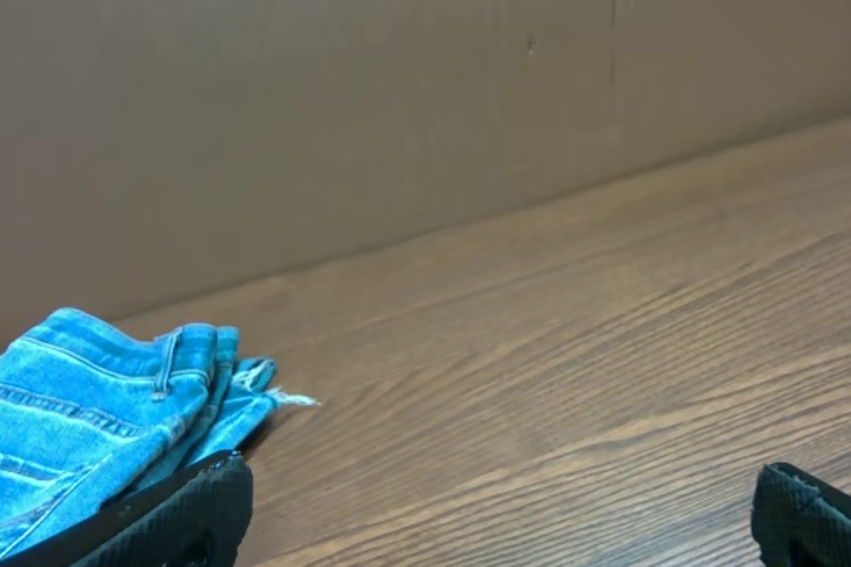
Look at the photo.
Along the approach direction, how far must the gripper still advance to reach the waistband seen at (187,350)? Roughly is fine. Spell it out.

Two hundred twenty-eight millimetres.

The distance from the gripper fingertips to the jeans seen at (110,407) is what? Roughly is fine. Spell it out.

Three hundred sixty-four millimetres.

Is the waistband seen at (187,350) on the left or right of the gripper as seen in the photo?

Left.

